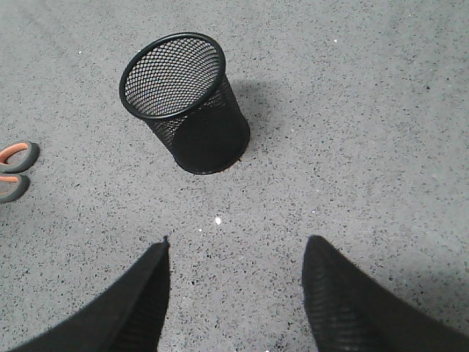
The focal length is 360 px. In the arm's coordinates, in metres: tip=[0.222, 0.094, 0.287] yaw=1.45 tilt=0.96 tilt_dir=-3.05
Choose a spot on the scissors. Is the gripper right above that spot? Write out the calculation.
Scissors: pixel (9, 170)
Going straight down, the gripper lands at: (312, 336)
Gap right in the picture ≈ -0.315 m
Gap up in the picture ≈ 0.193 m
Picture right, in the arm's axes = (cos(yaw), sin(yaw)) = (cos(1.45), sin(1.45)) = (0.121, 0.993)
Picture up, in the arm's axes = (-sin(yaw), cos(yaw)) = (-0.993, 0.121)
Move = gap right × picture right + gap up × picture up = -0.315 × (0.121, 0.993) + 0.193 × (-0.993, 0.121) = (-0.230, -0.289) m
New position = tip + move = (0.222, 0.094) + (-0.230, -0.289) = (-0.008, -0.195) m
Length of the move = √((-0.230)² + (-0.289)²) = 0.369 m
Lined up (within 0.02 m)? 0.369 ≥ 0.02, so no
